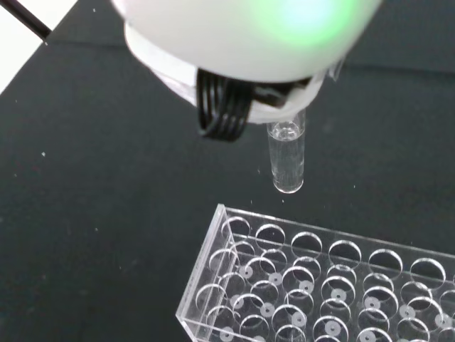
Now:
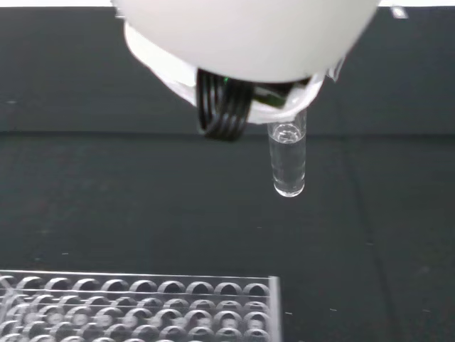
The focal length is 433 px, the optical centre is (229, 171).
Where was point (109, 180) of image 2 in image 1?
[335, 121]
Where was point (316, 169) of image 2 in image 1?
out of view
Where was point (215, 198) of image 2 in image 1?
out of view
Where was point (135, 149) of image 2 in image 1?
[367, 87]
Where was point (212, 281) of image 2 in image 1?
out of view
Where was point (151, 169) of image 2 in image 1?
[389, 113]
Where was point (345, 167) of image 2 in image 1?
out of view
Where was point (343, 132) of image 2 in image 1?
out of view
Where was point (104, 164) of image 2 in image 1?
[327, 102]
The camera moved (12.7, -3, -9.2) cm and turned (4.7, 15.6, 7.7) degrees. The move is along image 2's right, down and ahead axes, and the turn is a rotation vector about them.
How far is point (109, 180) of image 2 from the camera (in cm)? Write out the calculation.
Same point in image 1: (335, 121)
Lens distortion: small
Without the rotation = (335, 121) rotated by (-4.7, -15.6, -7.7) degrees = (210, 152)
Parallax in x = 210 − 109 = 101 px
Pixels from centre = 210 − 229 = -19 px
Depth = (focal length × move right − pixels from centre × move ahead) ÷ parallax = (433 × 12.7 − (-19) × (-9.2)) ÷ 101 = (5499.1 − 174.8) ÷ 101 = 5324.3 ÷ 101 = 52.7 cm
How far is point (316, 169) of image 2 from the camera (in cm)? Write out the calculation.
Same point in image 1: out of view, so can't triangulate
Depth by eye ≈ 54.5 cm
